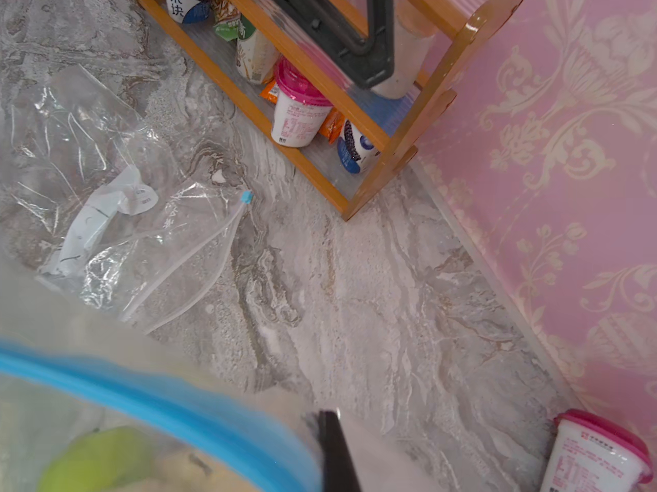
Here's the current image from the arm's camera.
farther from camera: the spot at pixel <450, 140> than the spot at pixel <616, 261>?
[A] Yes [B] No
[A] Yes
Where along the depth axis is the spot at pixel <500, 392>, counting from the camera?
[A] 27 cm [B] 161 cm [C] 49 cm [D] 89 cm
[C] 49 cm
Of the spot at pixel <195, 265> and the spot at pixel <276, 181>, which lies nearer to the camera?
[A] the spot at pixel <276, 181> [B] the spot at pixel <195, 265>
[B] the spot at pixel <195, 265>
